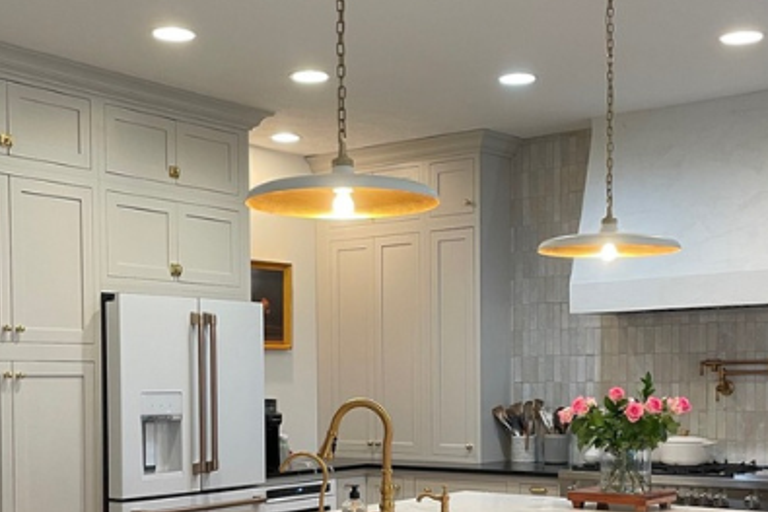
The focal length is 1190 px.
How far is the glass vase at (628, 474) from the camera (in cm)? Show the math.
Edge pixels: (599, 470), (652, 470)
Physical span: about 17.8 cm
Span in the image = 652 - 599 = 53 px
Depth = focal length * physical span / span in the image = 1190 * 17.8 / 53 = 399.7 cm
